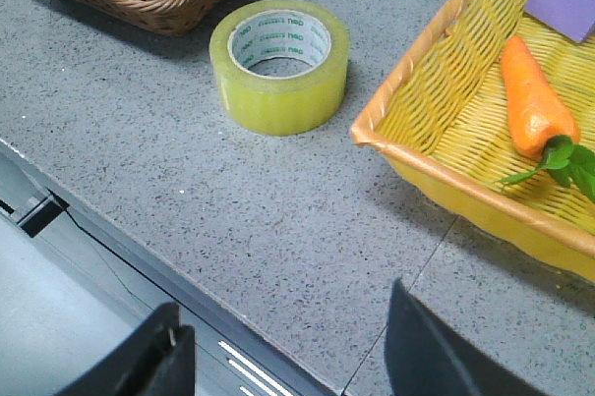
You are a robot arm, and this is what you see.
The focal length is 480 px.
### With respect to the orange carrot at x=539, y=117, does a rightward slide of the gripper in the camera image move it away from it or toward it?
A) toward it
B) away from it
A

### Sideways bump of the orange carrot at x=539, y=117 with the gripper: trailing edge is left or right, camera view?
A) left
B) right
A

### Turn the image a quarter turn anticlockwise: which of the orange carrot at x=539, y=117 or the tape at x=270, y=28 is then nearer the left-hand edge?
A) the tape
B) the orange carrot
A

### Sweeping upward from the bottom border of the picture, would the tape at x=270, y=28 be reached before the orange carrot at x=539, y=117?
A) yes
B) no
B

